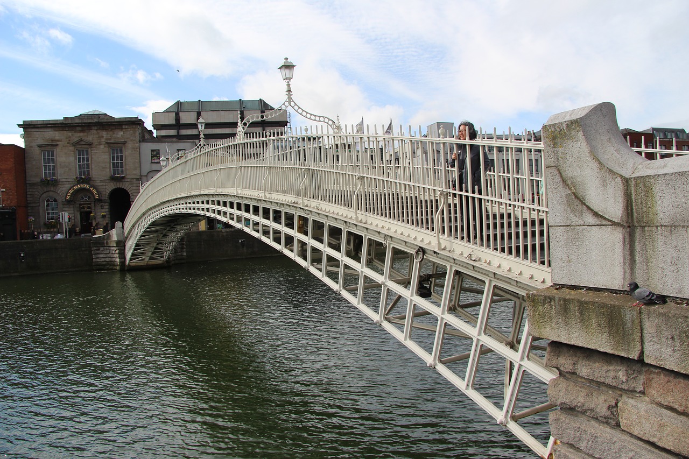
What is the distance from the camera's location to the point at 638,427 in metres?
3.52

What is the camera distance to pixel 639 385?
3.52m

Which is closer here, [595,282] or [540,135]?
[595,282]

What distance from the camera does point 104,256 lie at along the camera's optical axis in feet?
107

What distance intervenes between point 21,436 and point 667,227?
9981mm

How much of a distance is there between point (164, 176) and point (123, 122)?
2394cm

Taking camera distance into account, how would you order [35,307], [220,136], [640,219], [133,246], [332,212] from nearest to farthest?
[640,219] < [332,212] < [35,307] < [133,246] < [220,136]

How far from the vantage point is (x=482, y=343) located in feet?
20.3

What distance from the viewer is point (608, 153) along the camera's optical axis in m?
3.79

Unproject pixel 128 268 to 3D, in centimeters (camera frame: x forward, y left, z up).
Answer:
(3192, 1261, -229)

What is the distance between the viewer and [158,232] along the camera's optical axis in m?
29.6

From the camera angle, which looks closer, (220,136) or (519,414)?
(519,414)

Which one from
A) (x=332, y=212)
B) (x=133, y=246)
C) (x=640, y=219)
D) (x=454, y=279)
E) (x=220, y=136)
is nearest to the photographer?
(x=640, y=219)

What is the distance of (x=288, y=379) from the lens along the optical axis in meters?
11.1

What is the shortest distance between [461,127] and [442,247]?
1445 mm

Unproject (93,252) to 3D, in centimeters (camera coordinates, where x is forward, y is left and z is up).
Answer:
(3278, 1501, -139)

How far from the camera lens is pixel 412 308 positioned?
775cm

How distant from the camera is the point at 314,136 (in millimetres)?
10516

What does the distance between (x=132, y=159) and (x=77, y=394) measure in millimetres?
37344

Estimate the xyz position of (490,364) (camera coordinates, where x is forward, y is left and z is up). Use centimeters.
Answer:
(1075, -286, -265)

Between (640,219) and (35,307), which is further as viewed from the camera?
(35,307)

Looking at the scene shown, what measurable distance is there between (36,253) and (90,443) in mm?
26638

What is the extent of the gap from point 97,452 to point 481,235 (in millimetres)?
6647
